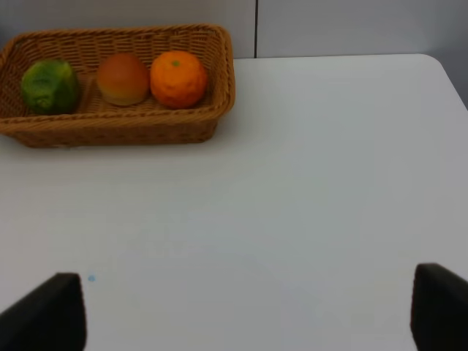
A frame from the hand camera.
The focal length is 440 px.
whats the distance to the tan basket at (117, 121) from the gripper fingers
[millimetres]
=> 403
